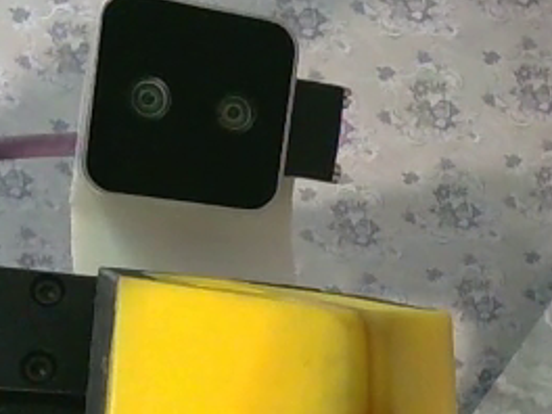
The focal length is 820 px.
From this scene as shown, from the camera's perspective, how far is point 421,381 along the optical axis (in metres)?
0.100

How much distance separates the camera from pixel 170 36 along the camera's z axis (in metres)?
0.174

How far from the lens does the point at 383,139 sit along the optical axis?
0.670 metres

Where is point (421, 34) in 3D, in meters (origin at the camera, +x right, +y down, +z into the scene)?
(0.116, -0.137, 0.654)

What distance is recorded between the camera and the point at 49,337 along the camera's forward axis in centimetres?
15.6

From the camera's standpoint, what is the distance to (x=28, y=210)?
0.676m

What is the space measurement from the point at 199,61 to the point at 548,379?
0.486 m

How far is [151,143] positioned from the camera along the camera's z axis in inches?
6.89

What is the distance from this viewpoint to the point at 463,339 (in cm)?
70.6

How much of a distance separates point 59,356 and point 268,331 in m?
0.072

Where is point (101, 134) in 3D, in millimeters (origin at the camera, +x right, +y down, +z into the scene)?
(-35, -15, 172)

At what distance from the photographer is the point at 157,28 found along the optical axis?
0.570ft

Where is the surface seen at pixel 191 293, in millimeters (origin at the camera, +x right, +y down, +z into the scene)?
(-10, 11, 102)

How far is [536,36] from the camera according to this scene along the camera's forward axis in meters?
0.655

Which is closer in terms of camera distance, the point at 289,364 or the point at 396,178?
the point at 289,364

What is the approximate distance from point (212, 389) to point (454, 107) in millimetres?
599

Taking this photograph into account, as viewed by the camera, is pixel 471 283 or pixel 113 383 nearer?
pixel 113 383

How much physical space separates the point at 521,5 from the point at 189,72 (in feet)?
1.763

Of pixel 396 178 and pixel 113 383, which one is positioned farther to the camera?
pixel 396 178

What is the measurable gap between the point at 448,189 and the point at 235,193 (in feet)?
1.712

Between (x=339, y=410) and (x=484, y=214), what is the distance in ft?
2.028
